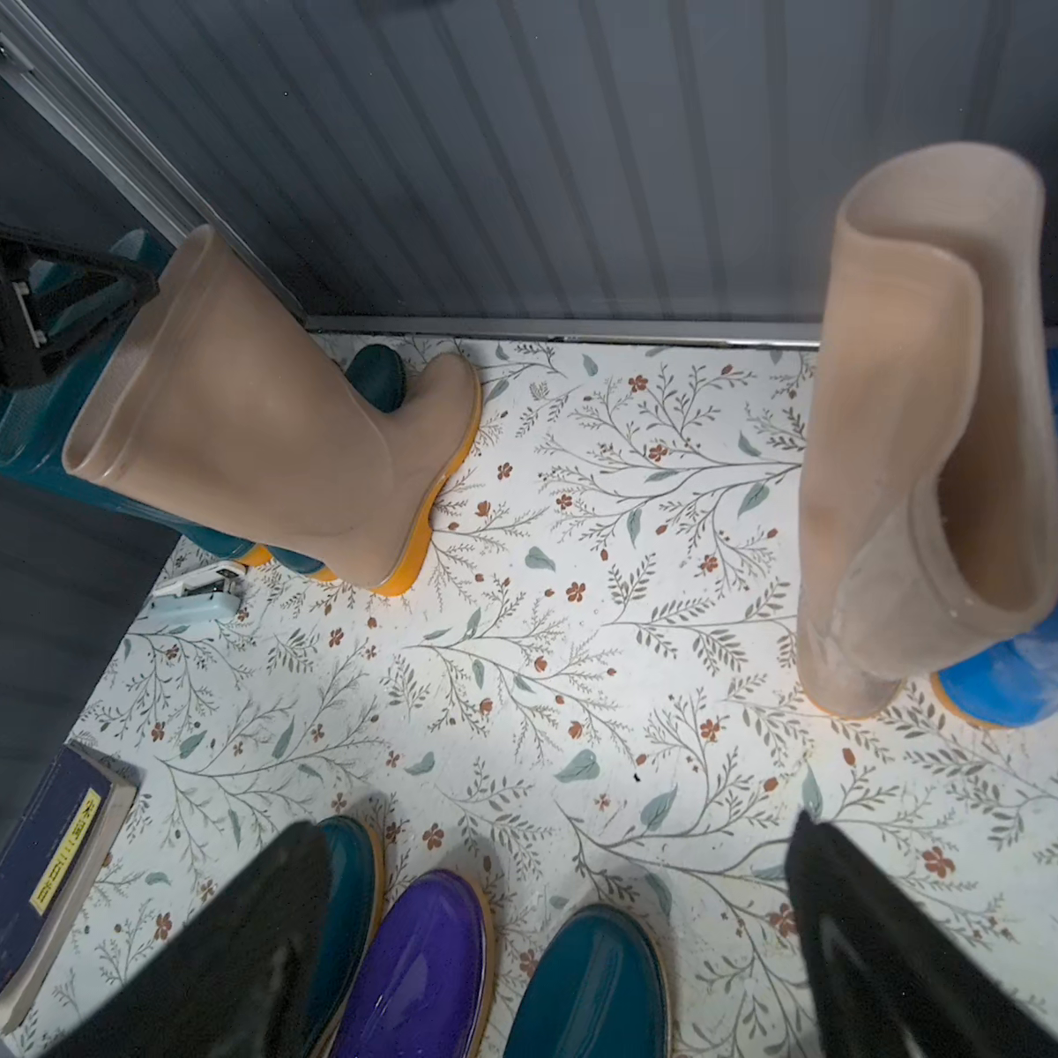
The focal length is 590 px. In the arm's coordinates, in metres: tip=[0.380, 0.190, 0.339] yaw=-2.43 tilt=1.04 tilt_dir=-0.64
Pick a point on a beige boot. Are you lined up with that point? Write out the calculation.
Beige boot: at (225, 424)
Going straight down, the gripper lands at: (751, 892)
Gap right in the image ≈ -0.272 m
Gap up in the image ≈ 0.236 m
Image right, in the arm's axes = (cos(yaw), sin(yaw)) = (cos(-2.43), sin(-2.43)) = (-0.757, -0.653)
Image up, in the arm's axes = (-sin(yaw), cos(yaw)) = (0.653, -0.757)
Move = gap right · image right + gap up · image up = -0.272 · (-0.757, -0.653) + 0.236 · (0.653, -0.757) = (0.360, -0.001) m
Goal = tip + move = (0.380, 0.190) + (0.360, -0.001) = (0.740, 0.189) m
Distance to move = √(0.360² + (-0.001)²) = 0.360 m
Lined up (within 0.02 m)? 0.360 ≥ 0.02, so no
